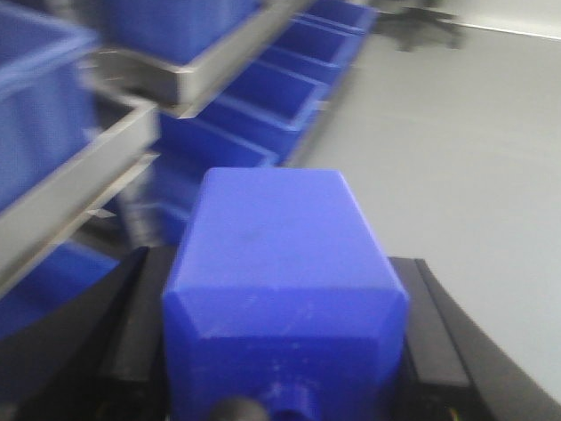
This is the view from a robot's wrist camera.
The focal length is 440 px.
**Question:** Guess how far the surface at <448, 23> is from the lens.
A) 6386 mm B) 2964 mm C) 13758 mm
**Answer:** B

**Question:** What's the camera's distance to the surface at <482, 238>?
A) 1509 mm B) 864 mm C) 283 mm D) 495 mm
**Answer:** A

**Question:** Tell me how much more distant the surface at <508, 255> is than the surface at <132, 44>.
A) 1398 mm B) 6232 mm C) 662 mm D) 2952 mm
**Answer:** C

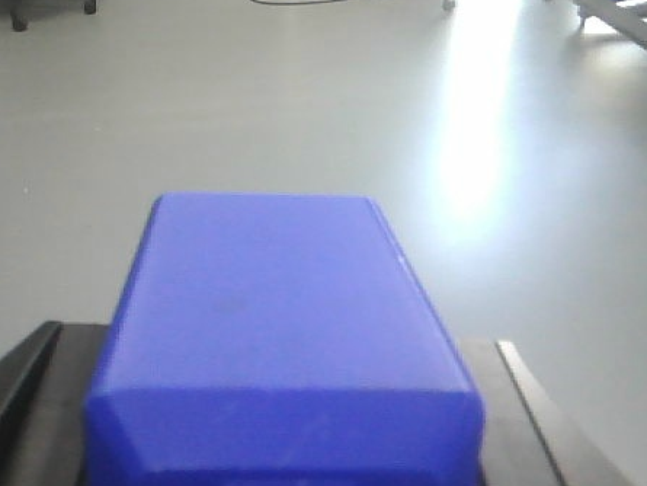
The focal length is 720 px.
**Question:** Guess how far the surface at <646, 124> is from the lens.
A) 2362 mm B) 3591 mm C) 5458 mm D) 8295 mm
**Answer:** A

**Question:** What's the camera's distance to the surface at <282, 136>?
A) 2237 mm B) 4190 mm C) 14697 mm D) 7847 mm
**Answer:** A

